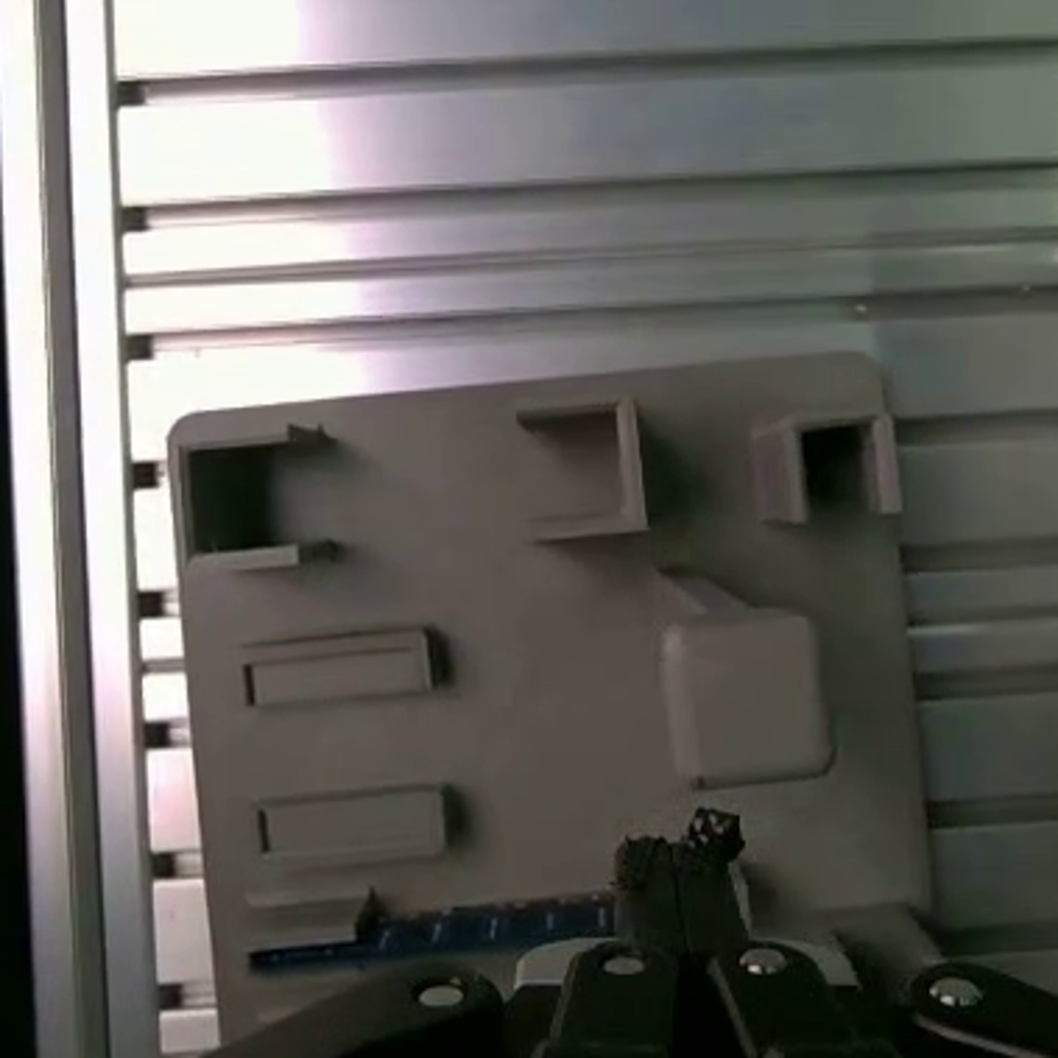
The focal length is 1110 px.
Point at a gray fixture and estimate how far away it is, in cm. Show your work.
Position in the image: (551, 637)
Opposite edges: (190, 722), (909, 648)
Span in the image = sqrt((909 - 190)^2 + (722 - 648)^2) = 723 px
Physical span: about 21.8 cm
Depth = focal length * physical span / span in the image = 1110 * 21.8 / 723 = 33.5 cm
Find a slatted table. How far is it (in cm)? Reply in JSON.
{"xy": [551, 104], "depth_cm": 34.4}
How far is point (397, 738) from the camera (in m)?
0.330
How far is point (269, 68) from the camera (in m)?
0.343
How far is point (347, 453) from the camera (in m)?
0.333
